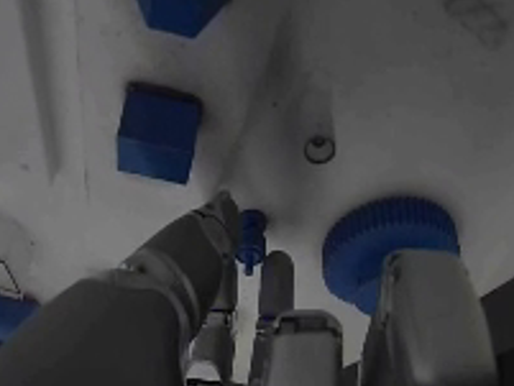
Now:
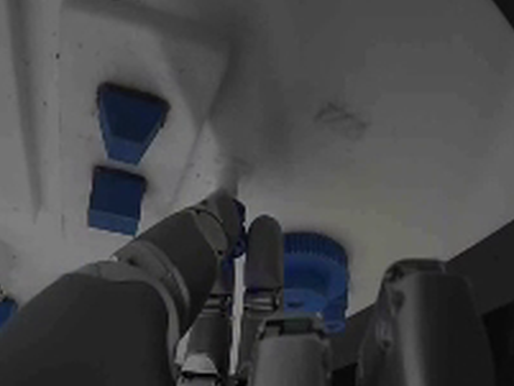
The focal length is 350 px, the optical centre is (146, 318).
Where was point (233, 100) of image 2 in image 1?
out of view
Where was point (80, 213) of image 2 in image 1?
[109, 165]
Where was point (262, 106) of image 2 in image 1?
out of view
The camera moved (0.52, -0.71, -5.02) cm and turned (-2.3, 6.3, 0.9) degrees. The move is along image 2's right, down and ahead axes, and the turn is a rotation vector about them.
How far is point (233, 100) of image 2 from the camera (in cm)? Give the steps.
In image 1: out of view, so can't triangulate
Depth by eye ≈ 11.1 cm
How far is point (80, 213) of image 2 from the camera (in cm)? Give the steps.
In image 1: (109, 165)
Lens distortion: too large to triangulate
Depth by eye ≈ 16.6 cm
